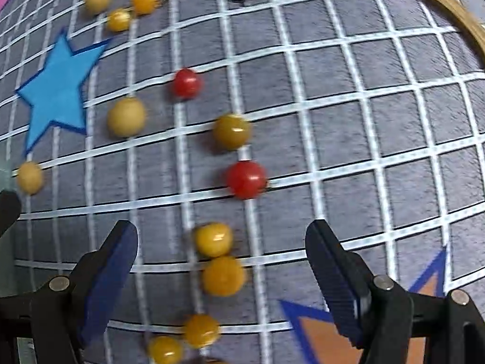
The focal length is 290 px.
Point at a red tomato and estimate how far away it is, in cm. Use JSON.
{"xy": [246, 178], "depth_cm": 15.3}
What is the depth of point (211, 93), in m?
0.188
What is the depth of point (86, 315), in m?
0.063
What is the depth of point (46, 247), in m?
0.199
